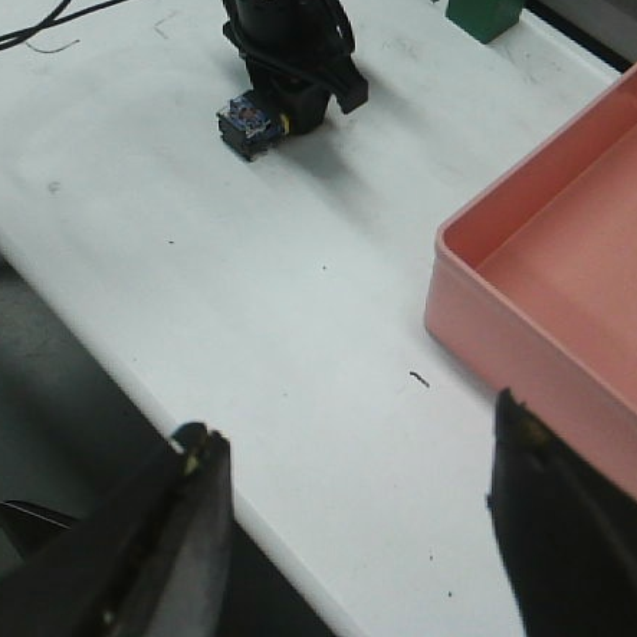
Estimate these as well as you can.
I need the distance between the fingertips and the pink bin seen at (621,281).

43.2 cm

